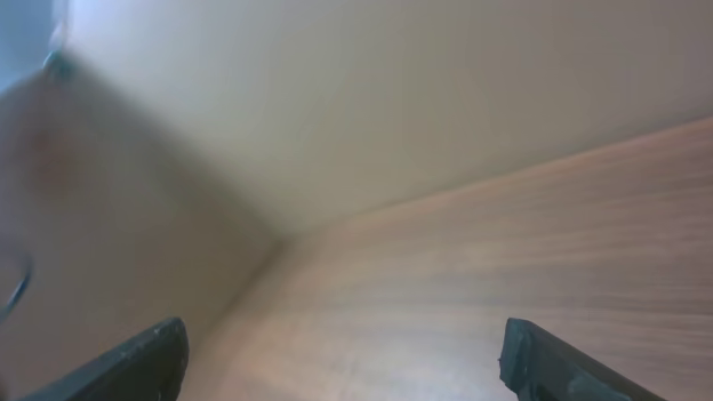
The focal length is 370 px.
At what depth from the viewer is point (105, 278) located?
0.86 m

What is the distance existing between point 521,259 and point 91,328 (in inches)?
35.93

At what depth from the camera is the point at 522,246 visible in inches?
16.13

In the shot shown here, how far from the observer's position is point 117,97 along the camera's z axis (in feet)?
3.10

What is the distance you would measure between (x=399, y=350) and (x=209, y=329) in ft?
2.31

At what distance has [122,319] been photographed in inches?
33.80

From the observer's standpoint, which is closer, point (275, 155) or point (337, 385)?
point (337, 385)

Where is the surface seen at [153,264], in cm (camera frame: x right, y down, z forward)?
(-51.3, 16.2, 92.4)

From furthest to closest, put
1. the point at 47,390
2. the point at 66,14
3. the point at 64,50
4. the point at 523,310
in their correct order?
the point at 64,50 → the point at 66,14 → the point at 523,310 → the point at 47,390

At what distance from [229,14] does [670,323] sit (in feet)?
2.16

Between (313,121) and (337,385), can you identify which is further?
(313,121)

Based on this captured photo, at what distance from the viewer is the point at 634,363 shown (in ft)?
0.84

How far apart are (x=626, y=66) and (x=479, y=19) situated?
16.0 cm

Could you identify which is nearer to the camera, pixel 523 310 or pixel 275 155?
pixel 523 310

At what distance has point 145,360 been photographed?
0.07 meters

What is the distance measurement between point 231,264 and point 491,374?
84.9cm

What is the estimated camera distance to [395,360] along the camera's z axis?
0.42 meters

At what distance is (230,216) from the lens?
1062 mm

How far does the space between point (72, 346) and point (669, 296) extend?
40.53 inches

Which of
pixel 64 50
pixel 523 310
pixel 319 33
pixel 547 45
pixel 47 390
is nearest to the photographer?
pixel 47 390

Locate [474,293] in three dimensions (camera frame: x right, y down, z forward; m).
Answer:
(0.130, 0.102, 0.408)

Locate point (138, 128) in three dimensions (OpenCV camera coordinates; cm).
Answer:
(-60.0, -19.9, 100.5)

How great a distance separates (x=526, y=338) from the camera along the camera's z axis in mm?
84
